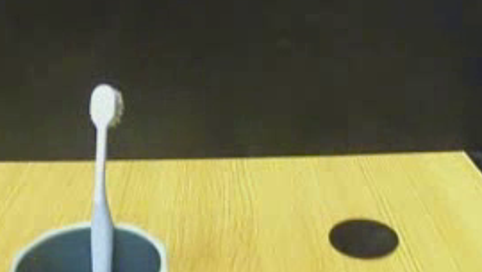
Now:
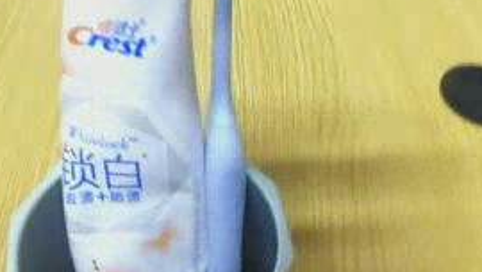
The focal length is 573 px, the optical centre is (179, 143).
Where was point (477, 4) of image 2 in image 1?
[372, 176]
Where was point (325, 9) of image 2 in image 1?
[251, 187]
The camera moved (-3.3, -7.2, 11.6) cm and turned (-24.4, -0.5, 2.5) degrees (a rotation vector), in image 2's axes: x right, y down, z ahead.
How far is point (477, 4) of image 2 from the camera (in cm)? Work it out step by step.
Match in image 1: (372, 176)
Lens distortion: too large to triangulate
Depth by eye ≈ 35.9 cm
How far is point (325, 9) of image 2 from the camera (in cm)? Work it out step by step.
Match in image 1: (251, 187)
Lens distortion: too large to triangulate
Depth by eye ≈ 36.3 cm
